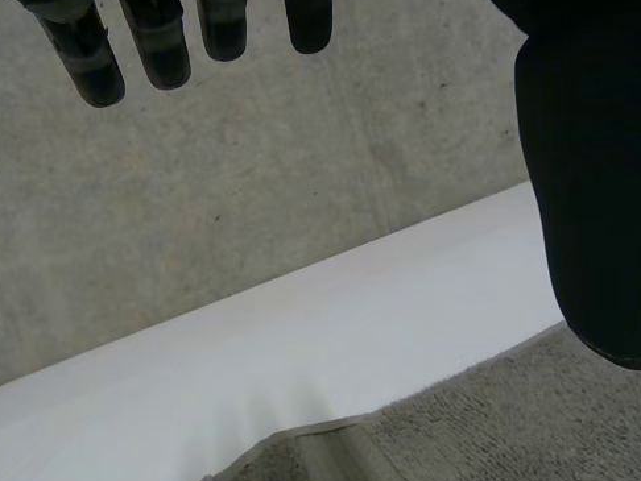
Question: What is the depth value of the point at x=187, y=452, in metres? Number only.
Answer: 0.344

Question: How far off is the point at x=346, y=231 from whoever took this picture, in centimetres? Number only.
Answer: 70.4

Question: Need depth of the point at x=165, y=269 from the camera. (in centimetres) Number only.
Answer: 65.6

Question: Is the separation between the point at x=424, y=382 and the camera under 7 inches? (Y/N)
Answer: N.

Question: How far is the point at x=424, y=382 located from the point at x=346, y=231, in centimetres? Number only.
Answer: 38.6

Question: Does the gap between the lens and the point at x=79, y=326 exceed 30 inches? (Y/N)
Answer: N.

